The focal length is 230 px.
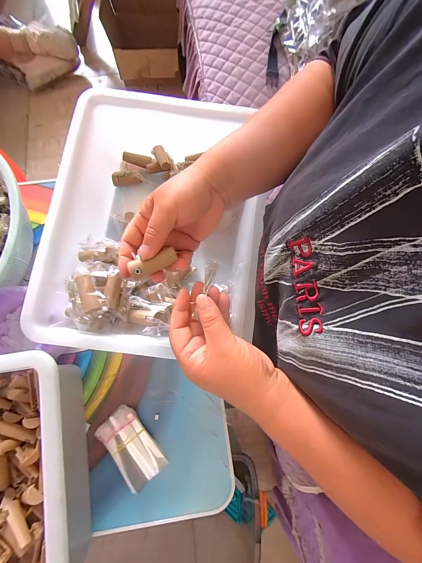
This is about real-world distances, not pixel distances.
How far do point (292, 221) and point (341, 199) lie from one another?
4.9cm

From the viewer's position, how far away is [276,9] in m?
0.590

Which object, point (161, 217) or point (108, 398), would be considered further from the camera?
point (108, 398)

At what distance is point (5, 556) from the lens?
0.260 m

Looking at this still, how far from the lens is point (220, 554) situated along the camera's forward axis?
0.777 metres

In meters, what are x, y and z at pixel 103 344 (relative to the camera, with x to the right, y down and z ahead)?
(-0.133, 0.078, 0.288)

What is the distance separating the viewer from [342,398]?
183 millimetres

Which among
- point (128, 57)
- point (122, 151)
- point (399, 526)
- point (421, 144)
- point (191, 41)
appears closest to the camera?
point (421, 144)

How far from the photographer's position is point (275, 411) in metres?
0.203

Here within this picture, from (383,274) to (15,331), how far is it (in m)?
0.483

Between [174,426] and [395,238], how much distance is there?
1.279ft

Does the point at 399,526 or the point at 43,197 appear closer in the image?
the point at 399,526

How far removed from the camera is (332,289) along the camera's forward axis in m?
0.192

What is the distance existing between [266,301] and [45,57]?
4.645 feet

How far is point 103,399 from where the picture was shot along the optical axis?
378 mm

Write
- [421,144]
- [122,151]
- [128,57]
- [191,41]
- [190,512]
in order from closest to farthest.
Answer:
1. [421,144]
2. [190,512]
3. [122,151]
4. [191,41]
5. [128,57]

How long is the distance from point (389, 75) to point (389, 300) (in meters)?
0.150

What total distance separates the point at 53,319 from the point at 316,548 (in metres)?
0.641

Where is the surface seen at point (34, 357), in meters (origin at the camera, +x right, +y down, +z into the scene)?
(-0.211, 0.090, 0.279)

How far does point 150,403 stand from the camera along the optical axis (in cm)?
37.6

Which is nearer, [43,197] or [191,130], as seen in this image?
[191,130]

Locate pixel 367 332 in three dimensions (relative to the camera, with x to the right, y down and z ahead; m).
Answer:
(0.117, 0.038, 0.174)

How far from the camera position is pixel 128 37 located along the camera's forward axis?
1097mm
